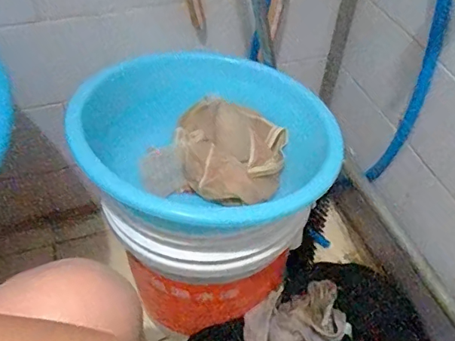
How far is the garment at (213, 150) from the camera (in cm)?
67.2
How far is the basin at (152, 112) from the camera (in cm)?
64.3
